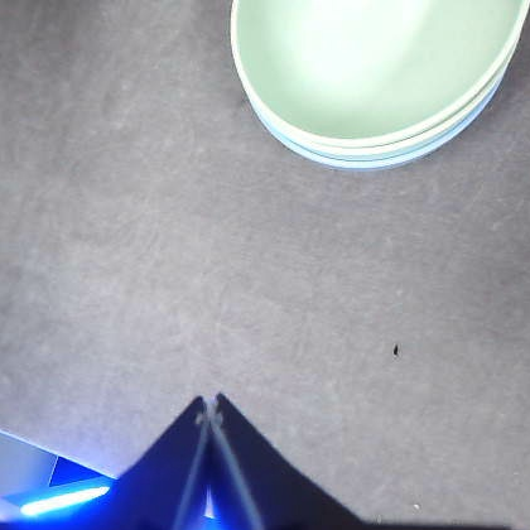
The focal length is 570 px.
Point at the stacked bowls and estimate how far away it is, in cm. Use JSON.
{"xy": [380, 76], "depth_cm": 33.9}
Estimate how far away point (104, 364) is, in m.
0.377
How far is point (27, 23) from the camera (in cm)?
41.5
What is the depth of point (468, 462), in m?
0.315
